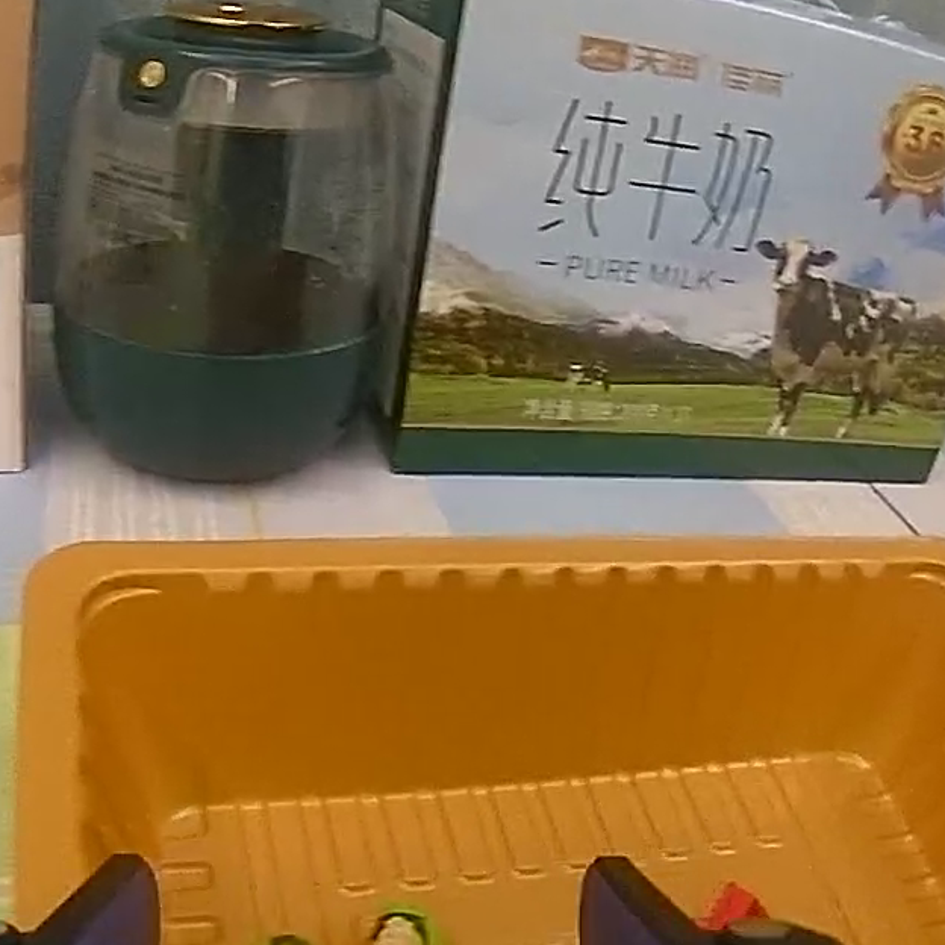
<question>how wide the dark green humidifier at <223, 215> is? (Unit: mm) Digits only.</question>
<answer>112</answer>
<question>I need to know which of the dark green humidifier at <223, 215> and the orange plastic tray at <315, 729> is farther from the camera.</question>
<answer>dark green humidifier</answer>
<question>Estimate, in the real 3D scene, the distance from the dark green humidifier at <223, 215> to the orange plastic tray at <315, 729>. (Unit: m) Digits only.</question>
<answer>0.174</answer>
